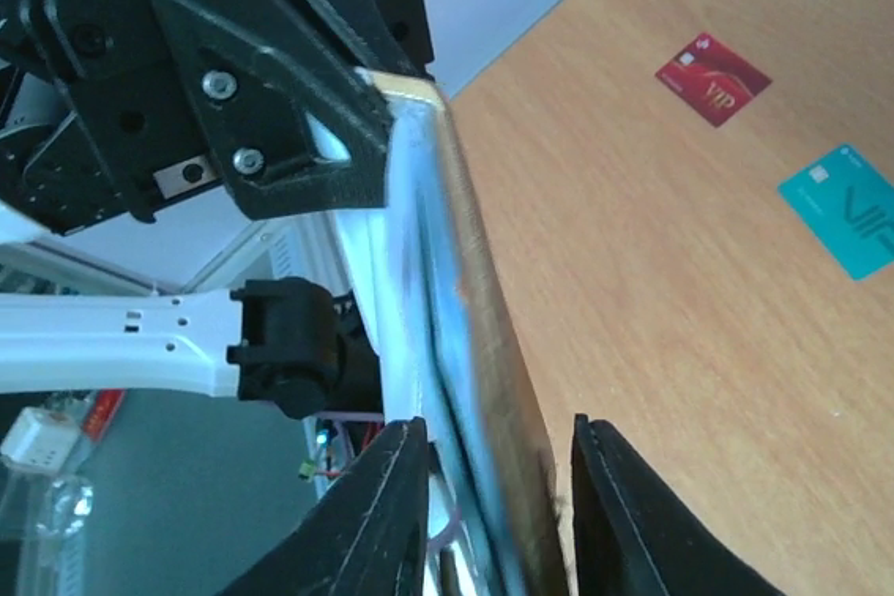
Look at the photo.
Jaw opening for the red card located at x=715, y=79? 5.2 cm
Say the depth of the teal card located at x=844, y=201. 39.4 cm
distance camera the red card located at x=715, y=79 48.7 cm
